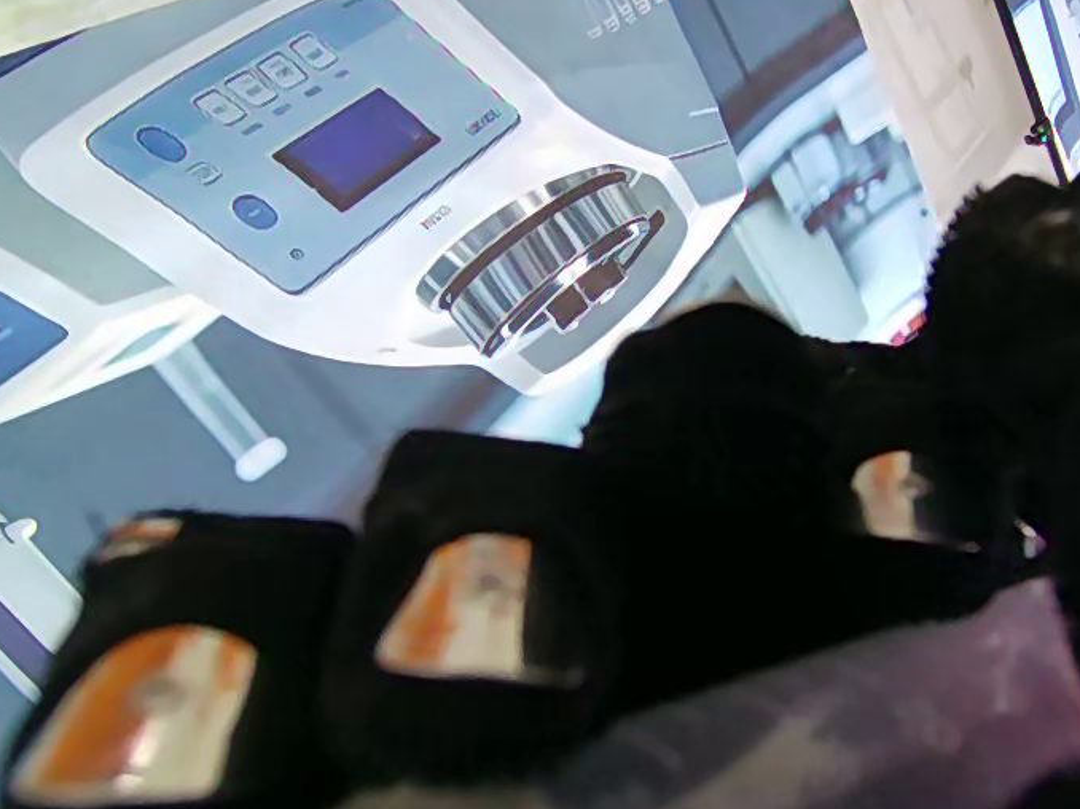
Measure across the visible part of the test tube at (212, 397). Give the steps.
Physical size ≈ 9.7 cm
Opposite edges: (176, 351), (268, 470)
Size in the image = √((268 − 176)² + (470 − 351)²) = 150 px
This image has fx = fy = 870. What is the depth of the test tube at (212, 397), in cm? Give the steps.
Depth = focal length × physical size ÷ size in the image = 870 × 9.7 ÷ 150 = 56.3 cm
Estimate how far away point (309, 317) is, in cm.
63.1
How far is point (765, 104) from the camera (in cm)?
111.5
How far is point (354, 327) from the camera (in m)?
0.655
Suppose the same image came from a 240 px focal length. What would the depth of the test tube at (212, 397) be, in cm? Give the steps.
Depth = focal length × physical size ÷ size in the image = 240 × 9.7 ÷ 150 = 15.5 cm
